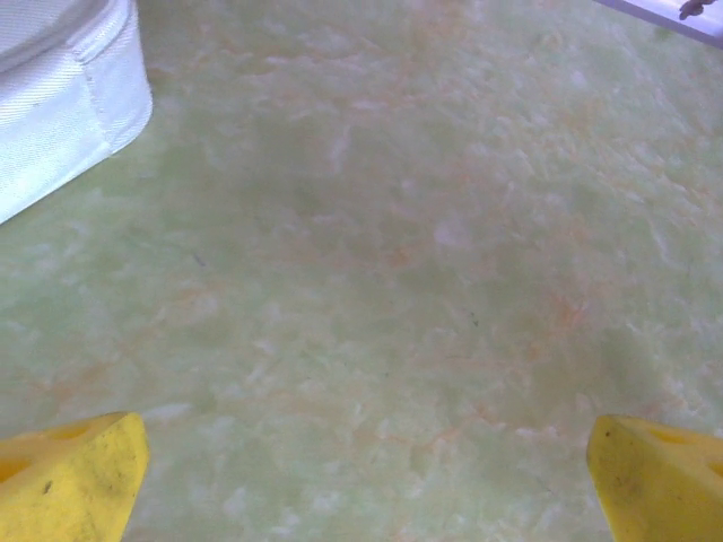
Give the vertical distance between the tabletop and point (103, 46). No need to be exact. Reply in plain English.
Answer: Its height is 8 centimeters.
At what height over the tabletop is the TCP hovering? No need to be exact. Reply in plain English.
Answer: The tips are 18 centimeters up.
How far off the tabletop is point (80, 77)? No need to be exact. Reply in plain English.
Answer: It's 8 centimeters up.
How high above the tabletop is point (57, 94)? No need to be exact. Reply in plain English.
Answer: It's 8 centimeters up.
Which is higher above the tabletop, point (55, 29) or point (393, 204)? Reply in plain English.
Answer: Point (55, 29) is higher.
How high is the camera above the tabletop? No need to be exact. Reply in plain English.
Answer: The camera is at 27 centimeters.
